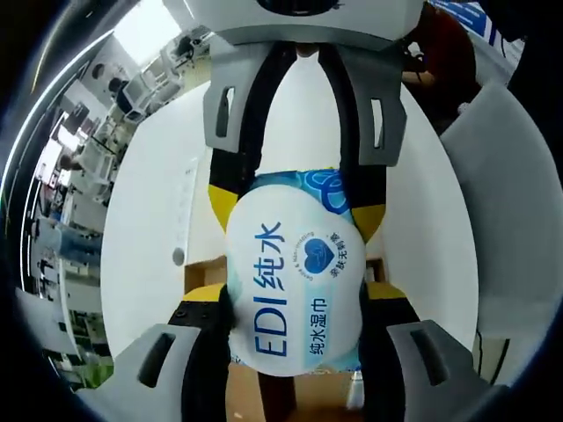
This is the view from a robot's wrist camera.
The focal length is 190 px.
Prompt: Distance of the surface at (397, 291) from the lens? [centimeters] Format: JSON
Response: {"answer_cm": 8.1}

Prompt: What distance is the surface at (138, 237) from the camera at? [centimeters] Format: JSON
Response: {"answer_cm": 40.8}

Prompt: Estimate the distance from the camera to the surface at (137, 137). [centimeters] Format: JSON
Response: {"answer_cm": 65.4}

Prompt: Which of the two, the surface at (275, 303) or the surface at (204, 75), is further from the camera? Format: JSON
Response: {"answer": "surface at (204, 75)"}

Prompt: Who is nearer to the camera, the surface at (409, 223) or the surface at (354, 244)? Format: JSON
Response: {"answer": "surface at (354, 244)"}

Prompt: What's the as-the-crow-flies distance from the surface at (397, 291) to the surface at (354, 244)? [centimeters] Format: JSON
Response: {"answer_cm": 3.8}

